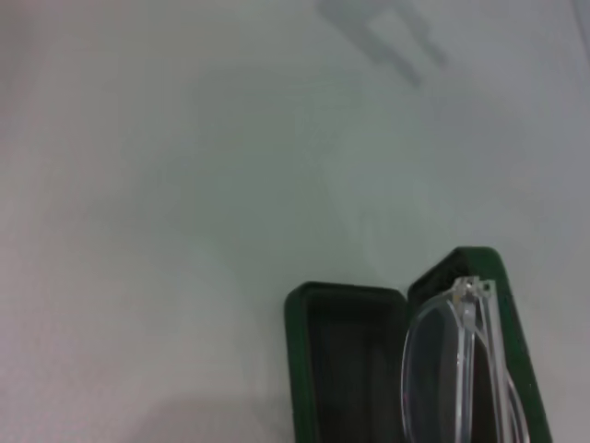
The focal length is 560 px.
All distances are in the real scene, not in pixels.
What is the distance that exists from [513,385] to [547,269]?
206 millimetres

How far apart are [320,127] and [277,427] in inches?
6.84

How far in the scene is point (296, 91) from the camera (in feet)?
1.102

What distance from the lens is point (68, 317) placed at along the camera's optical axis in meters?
0.213

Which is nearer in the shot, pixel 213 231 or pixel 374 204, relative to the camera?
pixel 213 231

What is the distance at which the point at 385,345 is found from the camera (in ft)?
0.904

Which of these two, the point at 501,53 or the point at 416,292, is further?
the point at 501,53

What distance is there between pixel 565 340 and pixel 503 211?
0.093 meters

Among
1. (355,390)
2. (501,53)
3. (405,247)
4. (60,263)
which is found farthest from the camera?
(501,53)

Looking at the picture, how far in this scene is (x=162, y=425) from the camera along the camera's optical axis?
214 millimetres

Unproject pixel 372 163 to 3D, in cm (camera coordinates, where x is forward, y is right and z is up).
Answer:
(34.4, 4.4, 3.6)

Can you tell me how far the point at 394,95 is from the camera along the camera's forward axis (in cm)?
38.6

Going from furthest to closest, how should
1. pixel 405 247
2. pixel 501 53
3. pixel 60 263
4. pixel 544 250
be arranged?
1. pixel 501 53
2. pixel 544 250
3. pixel 405 247
4. pixel 60 263

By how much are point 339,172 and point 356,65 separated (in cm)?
9.4

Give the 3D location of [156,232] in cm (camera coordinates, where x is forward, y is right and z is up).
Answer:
(24.8, -6.4, -0.4)

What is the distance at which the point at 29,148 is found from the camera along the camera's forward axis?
0.235m

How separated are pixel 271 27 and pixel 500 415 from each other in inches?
10.13

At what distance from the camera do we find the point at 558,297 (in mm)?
384

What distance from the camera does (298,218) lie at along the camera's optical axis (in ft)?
0.964

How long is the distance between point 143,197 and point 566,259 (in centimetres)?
30.7

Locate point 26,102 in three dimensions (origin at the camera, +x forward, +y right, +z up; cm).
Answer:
(24.3, -11.8, 5.2)

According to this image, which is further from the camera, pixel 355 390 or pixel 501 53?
pixel 501 53

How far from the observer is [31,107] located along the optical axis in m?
0.243
